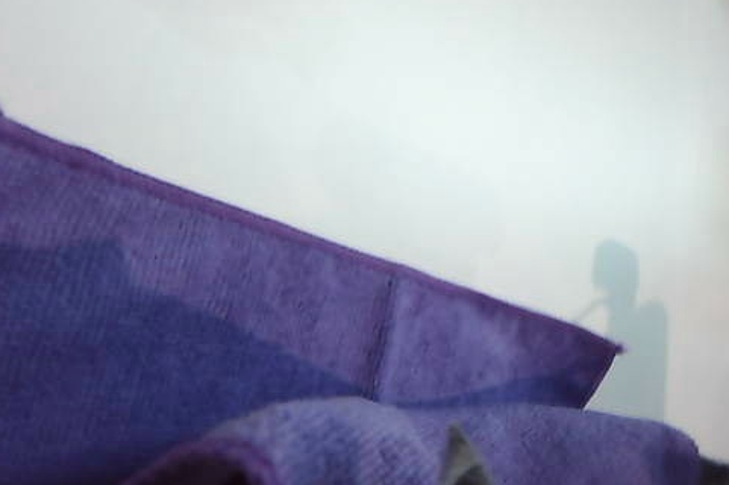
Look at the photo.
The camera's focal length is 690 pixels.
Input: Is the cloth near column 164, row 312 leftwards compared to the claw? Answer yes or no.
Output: yes
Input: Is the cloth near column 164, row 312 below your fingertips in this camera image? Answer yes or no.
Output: no
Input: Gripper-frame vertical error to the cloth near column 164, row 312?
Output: 3.4 centimeters down
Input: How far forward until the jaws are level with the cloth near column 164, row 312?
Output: about 6.9 centimeters
